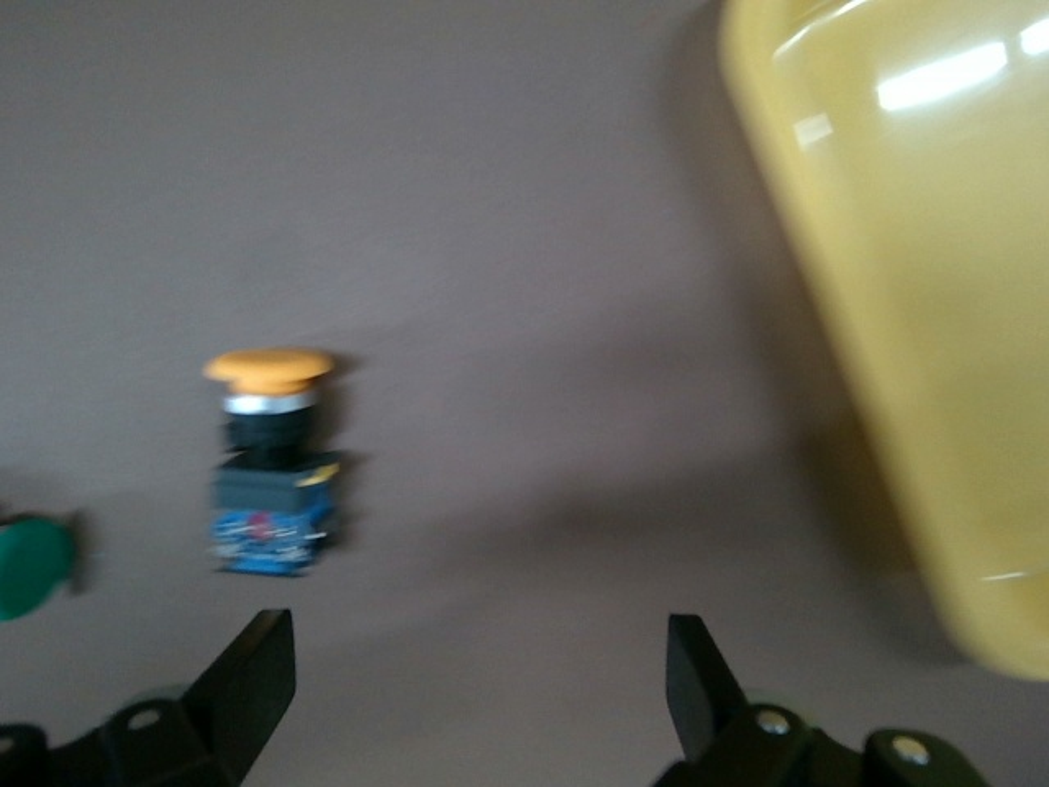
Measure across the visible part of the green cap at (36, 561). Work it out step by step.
Actual size ≈ 3.3 cm
Edges: (36, 518), (36, 605)
Size in the image = 605 - 518 = 87 px
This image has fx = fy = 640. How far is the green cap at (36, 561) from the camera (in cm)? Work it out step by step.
Depth = focal length · actual size / size in the image = 640 · 3.3 / 87 = 24.3 cm
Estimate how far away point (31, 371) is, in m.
0.25
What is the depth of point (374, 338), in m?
0.24
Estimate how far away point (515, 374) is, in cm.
23.9
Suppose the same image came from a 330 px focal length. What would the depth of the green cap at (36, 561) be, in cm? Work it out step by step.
Depth = focal length · actual size / size in the image = 330 · 3.3 / 87 = 12.5 cm
